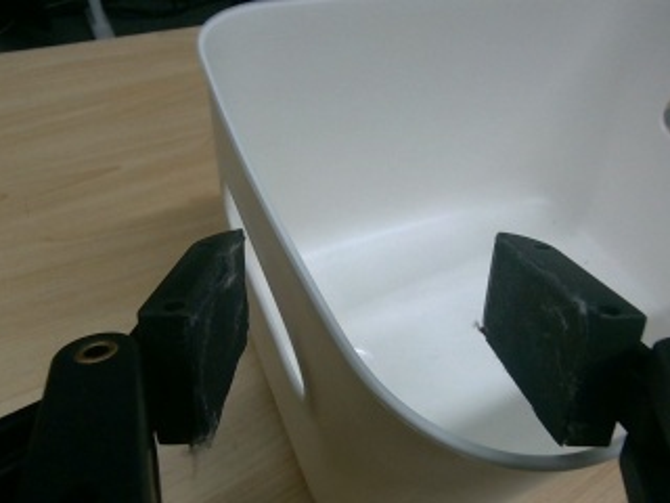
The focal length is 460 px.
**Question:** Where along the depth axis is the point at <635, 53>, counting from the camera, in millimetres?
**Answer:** The camera is 278 millimetres from the point at <635, 53>.

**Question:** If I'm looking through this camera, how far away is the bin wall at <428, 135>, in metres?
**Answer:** Roughly 0.272 metres from the viewpoint.

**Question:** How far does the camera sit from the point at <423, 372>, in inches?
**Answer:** Roughly 9.4 inches.

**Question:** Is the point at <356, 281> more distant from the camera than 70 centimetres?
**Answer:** no

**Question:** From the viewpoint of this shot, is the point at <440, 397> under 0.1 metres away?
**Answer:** no

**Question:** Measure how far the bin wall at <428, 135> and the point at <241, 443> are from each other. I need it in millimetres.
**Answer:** It's about 197 millimetres.

